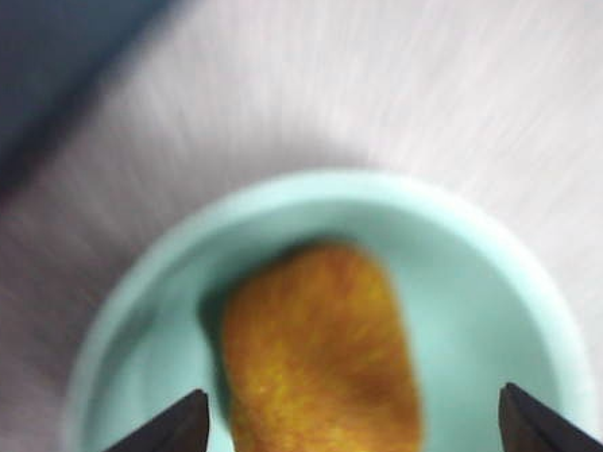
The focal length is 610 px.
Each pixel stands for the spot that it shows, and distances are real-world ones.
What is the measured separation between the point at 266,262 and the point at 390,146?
0.066 m

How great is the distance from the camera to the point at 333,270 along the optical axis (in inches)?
6.31

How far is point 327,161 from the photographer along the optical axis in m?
0.207

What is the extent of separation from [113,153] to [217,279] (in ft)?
0.179

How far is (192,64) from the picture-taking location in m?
0.206

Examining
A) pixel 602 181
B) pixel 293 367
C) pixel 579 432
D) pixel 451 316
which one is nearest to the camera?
pixel 579 432

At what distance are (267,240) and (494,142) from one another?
0.310 feet

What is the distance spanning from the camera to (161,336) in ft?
0.600

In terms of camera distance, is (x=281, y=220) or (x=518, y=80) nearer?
(x=281, y=220)

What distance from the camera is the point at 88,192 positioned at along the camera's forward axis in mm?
198

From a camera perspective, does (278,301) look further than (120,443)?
Yes

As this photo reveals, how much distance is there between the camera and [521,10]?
8.66 inches

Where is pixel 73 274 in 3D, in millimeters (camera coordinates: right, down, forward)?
(-69, 15, 194)

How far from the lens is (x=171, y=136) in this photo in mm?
203

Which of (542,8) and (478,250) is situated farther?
(542,8)

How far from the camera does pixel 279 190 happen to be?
158 mm

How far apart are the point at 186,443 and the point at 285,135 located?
0.396 feet

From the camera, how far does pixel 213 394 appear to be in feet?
0.617

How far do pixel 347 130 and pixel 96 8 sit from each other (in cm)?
8.6

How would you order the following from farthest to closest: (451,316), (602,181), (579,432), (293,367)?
(602,181)
(451,316)
(293,367)
(579,432)

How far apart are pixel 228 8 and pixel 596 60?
13.3 cm

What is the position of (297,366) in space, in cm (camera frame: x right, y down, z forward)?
(-0.1, 3.4, 14.9)

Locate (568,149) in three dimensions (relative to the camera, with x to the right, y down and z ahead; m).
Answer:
(0.096, -0.028, 0.215)
